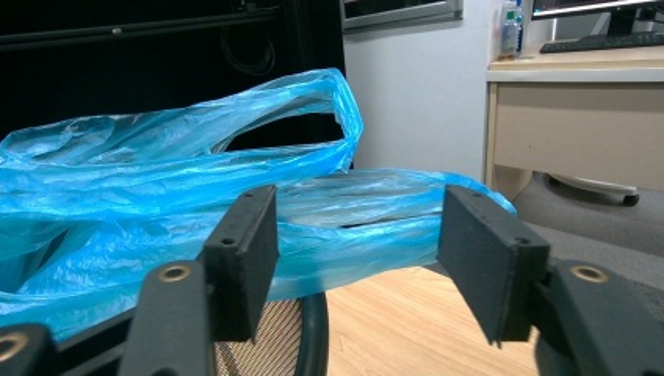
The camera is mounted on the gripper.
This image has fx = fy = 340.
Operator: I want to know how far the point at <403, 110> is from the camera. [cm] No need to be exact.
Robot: It's about 161 centimeters away.
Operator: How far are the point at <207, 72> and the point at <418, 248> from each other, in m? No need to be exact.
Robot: About 1.47 meters.
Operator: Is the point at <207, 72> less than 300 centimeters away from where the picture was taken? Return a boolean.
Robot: True
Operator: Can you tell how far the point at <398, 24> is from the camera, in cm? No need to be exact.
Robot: About 144 centimeters.
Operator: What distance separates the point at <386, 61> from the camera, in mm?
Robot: About 1557 millimeters.
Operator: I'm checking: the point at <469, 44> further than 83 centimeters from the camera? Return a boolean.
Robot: True
